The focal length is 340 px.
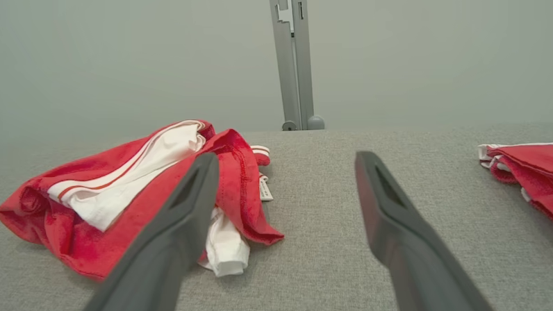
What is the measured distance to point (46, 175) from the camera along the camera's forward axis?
31.2cm

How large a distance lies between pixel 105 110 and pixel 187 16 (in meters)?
0.35

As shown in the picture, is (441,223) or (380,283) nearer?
(380,283)

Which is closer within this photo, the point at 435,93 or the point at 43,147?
the point at 43,147

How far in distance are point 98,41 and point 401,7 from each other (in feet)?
2.25

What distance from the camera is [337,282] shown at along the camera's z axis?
248mm

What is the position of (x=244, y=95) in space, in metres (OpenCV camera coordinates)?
(-0.077, -0.144, 0.808)

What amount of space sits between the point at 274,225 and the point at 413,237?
232 millimetres

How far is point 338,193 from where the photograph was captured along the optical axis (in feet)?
1.09

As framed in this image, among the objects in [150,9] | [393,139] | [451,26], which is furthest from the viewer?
[150,9]

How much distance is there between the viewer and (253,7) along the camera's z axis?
0.70 meters

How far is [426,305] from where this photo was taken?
0.06 metres

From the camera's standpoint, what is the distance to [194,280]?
0.26m

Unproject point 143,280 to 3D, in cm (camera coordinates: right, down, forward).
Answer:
(-2.6, 2.4, 6.8)

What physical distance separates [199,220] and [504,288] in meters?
0.23

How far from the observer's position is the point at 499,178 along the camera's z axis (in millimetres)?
324

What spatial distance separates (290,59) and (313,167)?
437 mm

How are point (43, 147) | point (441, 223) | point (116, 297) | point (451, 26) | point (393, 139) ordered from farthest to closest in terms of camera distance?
point (451, 26) > point (43, 147) > point (393, 139) > point (441, 223) > point (116, 297)

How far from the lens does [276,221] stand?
0.31 metres

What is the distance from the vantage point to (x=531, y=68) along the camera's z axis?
0.69 meters

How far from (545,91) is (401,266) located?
84.7cm

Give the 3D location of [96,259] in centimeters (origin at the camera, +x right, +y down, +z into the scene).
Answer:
(-14.2, 8.2, 27.1)

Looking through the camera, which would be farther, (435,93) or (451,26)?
(435,93)
